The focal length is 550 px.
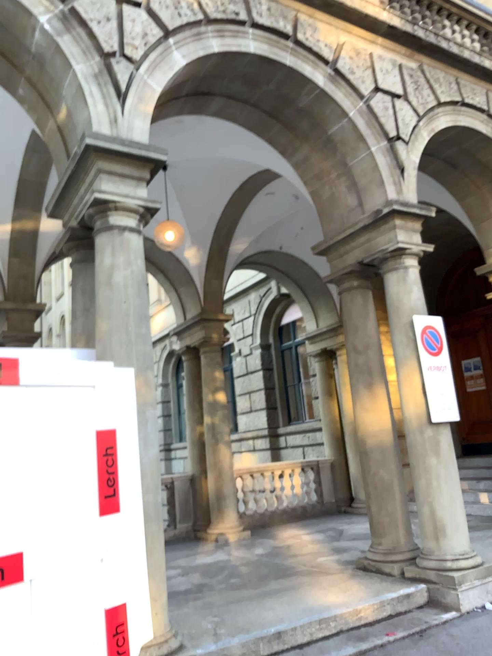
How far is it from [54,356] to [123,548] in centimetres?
122

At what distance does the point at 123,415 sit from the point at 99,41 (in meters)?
2.81

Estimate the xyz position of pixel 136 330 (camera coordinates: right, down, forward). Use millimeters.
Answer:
(-754, 66, 3805)

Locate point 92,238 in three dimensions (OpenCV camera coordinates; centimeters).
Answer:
(-109, -59, 395)

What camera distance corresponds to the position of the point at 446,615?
14.8ft

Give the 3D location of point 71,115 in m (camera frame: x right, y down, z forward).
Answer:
(-1.44, -1.71, 4.57)

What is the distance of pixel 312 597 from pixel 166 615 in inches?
48.5

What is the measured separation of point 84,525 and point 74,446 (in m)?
0.45

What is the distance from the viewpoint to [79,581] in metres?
3.00

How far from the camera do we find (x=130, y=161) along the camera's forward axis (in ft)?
13.1

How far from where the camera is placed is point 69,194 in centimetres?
452

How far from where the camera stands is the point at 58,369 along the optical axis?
10.4ft

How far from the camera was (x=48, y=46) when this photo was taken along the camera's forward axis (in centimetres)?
420

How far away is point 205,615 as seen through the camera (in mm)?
4258

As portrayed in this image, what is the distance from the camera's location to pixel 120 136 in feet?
13.3

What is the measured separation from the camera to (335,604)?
4.42 m

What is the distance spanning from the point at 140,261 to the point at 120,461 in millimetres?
1416
